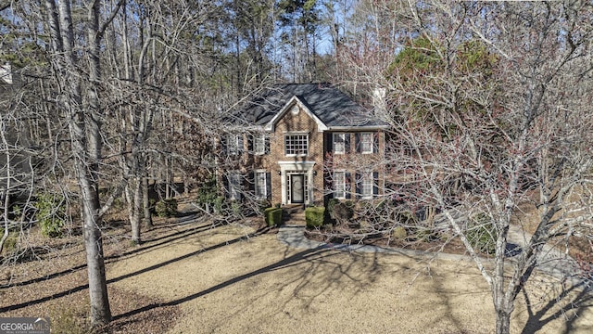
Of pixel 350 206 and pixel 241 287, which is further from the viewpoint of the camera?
pixel 350 206

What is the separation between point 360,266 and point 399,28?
8.48m

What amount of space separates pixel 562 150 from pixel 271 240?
38.4 ft

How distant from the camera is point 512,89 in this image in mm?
7641

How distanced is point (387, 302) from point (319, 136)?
11577mm

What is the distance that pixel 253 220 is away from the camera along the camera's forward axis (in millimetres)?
18469

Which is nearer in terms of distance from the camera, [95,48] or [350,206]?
[95,48]

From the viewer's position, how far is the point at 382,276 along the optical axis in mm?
11039

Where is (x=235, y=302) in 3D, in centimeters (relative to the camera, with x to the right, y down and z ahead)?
(-180, 403, 945)

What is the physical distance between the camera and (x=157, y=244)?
1478 cm

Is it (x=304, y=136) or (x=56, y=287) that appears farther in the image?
(x=304, y=136)

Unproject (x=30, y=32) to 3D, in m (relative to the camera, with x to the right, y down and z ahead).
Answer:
(-5.53, -2.78, 6.60)

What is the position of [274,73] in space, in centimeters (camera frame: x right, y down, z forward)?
(-175, -749, 2559)

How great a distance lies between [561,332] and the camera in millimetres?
7910

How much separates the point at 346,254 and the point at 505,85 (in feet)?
26.8

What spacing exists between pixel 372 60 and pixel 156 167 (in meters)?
7.60

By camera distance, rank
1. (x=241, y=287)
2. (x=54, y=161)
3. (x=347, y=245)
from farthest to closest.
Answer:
1. (x=347, y=245)
2. (x=241, y=287)
3. (x=54, y=161)

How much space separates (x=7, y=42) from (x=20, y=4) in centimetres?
87

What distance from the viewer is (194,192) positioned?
26578mm

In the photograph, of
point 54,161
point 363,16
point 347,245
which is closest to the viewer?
point 54,161

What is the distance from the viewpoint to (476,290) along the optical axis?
1005 cm

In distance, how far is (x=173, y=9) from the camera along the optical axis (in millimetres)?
13273

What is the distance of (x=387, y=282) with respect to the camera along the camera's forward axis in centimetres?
1063
